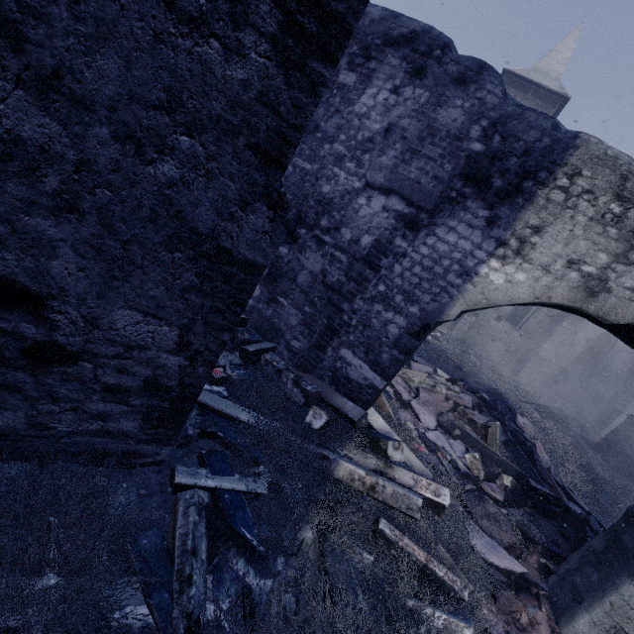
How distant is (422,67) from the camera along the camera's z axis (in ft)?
11.8

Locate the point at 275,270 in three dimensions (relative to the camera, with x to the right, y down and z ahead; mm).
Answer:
(-593, -664, 4570)

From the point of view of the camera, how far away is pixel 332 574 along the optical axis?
2350 mm

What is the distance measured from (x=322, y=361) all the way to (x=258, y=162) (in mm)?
3026

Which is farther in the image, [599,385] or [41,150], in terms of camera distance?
[599,385]

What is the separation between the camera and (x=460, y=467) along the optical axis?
5.37 meters

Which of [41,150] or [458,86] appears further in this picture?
[458,86]

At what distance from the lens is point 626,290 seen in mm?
2934

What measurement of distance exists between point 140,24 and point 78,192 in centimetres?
72

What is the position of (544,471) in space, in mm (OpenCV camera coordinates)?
(4314, 2923, 6016)

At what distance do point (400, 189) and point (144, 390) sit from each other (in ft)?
11.0

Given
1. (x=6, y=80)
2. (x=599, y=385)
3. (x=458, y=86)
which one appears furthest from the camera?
(x=599, y=385)

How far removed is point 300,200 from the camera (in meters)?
4.27

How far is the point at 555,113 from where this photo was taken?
2084 centimetres

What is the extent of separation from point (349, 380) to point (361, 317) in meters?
0.85

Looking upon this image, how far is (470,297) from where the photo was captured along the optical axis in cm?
348

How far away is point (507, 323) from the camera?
63.7ft

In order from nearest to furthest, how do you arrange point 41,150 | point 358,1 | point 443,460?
point 41,150
point 358,1
point 443,460

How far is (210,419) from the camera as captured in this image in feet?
10.1

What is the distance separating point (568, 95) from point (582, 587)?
25.6 meters

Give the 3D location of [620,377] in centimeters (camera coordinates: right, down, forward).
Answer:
(1684, 338, 1758)

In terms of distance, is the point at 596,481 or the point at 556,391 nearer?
the point at 596,481

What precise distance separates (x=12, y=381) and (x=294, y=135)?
2046mm
